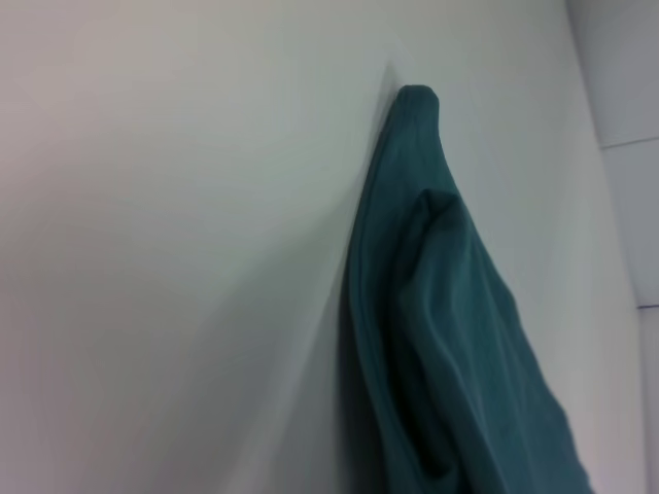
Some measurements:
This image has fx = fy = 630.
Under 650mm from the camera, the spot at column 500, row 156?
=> yes
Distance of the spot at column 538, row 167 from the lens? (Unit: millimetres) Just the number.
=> 572
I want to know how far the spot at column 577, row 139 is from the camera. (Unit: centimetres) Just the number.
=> 79.6
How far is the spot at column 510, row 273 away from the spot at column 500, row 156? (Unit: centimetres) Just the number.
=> 8.6
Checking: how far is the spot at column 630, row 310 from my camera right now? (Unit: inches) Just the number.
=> 42.9
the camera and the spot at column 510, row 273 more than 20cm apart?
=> yes
